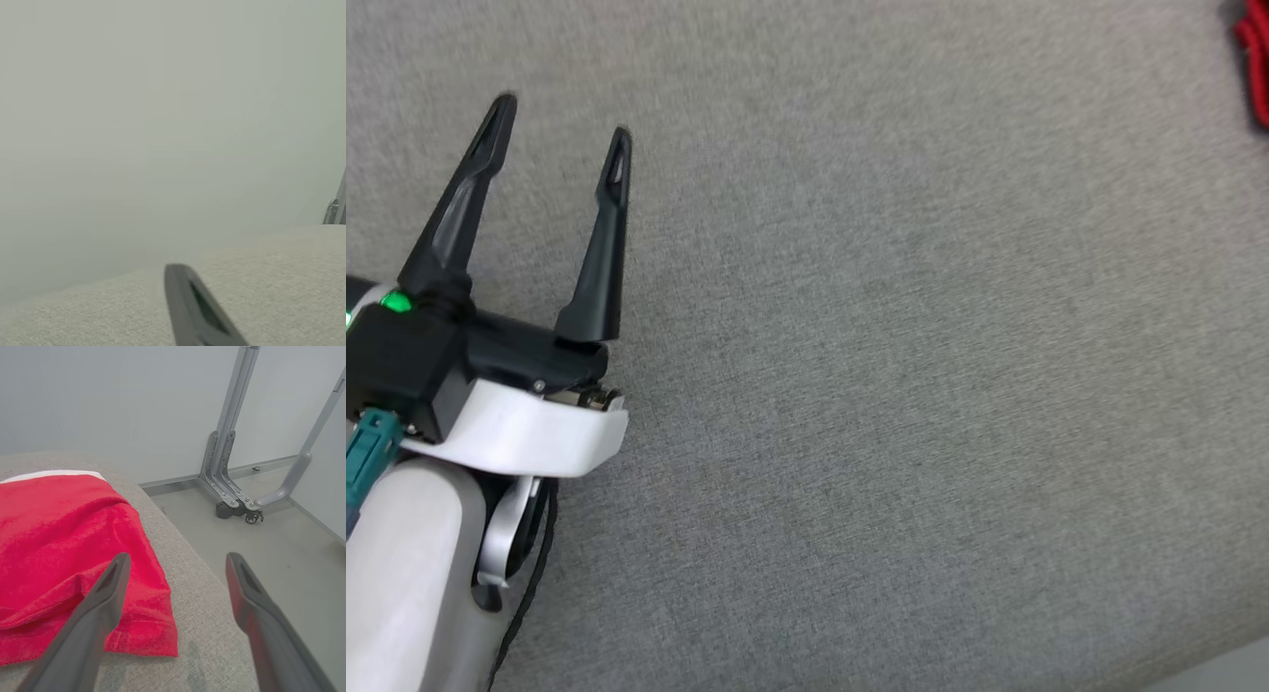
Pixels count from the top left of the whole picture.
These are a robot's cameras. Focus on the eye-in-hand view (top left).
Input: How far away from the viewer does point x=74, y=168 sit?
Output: Around 24.8in.
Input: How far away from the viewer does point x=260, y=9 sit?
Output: Around 31.8in.
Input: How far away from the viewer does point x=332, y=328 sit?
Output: Around 11.9in.
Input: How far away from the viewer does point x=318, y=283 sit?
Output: Around 15.0in.
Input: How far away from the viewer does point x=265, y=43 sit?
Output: Around 33.1in.
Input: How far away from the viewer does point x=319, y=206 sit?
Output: Around 46.2in.
